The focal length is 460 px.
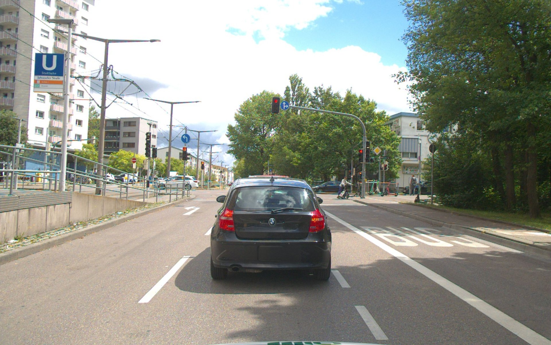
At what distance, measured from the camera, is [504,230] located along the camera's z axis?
12.2 metres

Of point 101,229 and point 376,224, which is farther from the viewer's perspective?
point 376,224

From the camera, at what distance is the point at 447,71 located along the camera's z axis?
18.0 m

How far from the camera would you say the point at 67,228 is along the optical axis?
11.0 meters

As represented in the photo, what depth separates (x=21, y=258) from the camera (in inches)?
311

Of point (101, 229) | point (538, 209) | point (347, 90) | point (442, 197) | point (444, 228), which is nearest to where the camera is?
point (101, 229)

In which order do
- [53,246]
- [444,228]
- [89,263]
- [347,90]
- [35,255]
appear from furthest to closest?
[347,90] → [444,228] → [53,246] → [35,255] → [89,263]

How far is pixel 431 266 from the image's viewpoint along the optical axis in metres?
7.78

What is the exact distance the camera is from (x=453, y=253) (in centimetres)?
918

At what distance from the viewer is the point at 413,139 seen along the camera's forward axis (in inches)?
2507

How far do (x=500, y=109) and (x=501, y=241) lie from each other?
5.78 metres

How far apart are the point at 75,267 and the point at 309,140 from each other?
59926mm

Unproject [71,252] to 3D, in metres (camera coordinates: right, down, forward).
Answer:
(-3.95, 1.48, 8.74)

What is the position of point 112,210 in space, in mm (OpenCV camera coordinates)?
(-5227, 1194, 14415)

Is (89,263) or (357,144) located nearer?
(89,263)

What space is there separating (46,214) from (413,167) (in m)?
60.2

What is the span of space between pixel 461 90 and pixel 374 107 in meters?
47.9

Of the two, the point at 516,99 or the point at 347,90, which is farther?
the point at 347,90

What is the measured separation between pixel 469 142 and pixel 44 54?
692 inches

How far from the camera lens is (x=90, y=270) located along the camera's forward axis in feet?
23.2

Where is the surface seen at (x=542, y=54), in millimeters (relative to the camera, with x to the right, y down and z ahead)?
(10119, -4227, 17870)

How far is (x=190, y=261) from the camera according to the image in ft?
25.7

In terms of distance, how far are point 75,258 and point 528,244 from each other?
9088mm
